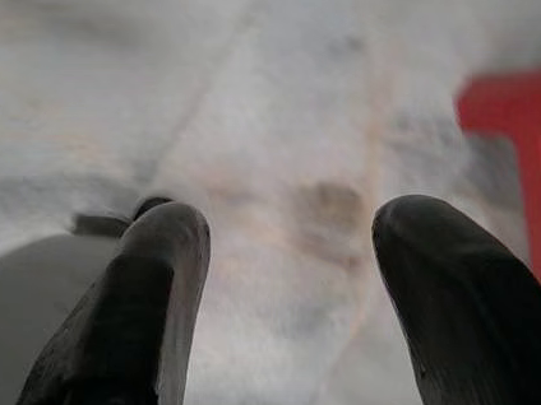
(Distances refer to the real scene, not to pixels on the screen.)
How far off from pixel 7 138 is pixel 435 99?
508 mm

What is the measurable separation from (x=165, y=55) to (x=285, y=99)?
148mm

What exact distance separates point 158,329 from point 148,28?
592mm

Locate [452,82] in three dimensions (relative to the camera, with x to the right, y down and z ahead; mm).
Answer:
(211, -141, 636)

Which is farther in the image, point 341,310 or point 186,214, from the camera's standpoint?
point 341,310

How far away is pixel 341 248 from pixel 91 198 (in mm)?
310

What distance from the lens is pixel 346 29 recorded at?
61.8 centimetres

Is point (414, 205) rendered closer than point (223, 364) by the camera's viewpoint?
Yes

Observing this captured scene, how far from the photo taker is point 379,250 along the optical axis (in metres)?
0.104

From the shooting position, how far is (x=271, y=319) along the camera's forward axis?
0.649m

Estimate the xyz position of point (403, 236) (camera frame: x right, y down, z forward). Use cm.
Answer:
(2.3, 0.6, 9.1)

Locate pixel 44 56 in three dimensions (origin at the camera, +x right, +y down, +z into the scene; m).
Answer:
(-0.262, -0.169, 0.587)

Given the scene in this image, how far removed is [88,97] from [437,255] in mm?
586

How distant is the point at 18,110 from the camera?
23.27 inches

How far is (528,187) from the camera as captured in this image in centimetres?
54.1

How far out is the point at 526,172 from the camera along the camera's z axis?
0.541 m

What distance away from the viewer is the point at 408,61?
629 millimetres

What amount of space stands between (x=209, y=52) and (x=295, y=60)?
0.326ft

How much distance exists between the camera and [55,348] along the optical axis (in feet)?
0.198

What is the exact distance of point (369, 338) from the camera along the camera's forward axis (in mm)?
659

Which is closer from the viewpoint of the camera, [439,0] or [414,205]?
[414,205]
